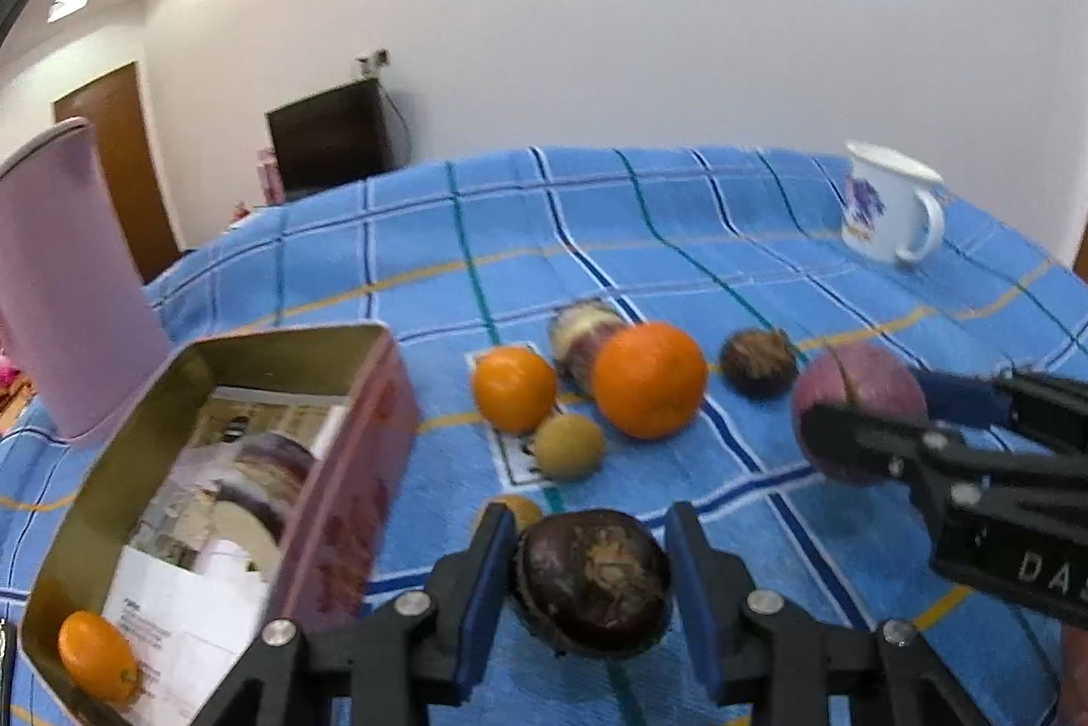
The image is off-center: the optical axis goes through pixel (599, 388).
(1) What are the camera-frame x, y, z coordinates of the striped bulb, in mm? The axes are x forward, y left, z up.
Solution: (204, 4, 31)
(2) Output the position of the white mug relative to the camera: x, y, z in mm, axes x forward, y left, z up.
Solution: (310, -260, 171)
